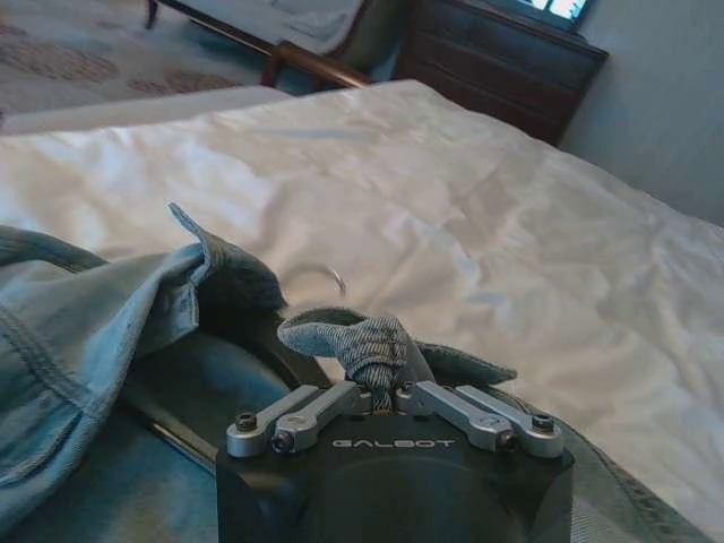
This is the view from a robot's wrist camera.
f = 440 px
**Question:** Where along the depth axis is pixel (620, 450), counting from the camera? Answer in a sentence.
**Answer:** From the lens, pixel (620, 450) is about 0.441 m away.

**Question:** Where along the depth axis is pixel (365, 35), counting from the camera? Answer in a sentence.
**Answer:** From the lens, pixel (365, 35) is about 2.819 m away.

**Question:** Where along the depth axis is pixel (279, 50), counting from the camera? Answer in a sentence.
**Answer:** From the lens, pixel (279, 50) is about 1.624 m away.

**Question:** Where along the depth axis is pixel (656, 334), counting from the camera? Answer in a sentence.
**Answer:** From the lens, pixel (656, 334) is about 0.631 m away.

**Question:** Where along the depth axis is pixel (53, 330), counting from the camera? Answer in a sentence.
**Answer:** From the lens, pixel (53, 330) is about 0.268 m away.

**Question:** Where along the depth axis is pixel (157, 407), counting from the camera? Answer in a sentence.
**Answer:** From the lens, pixel (157, 407) is about 0.299 m away.

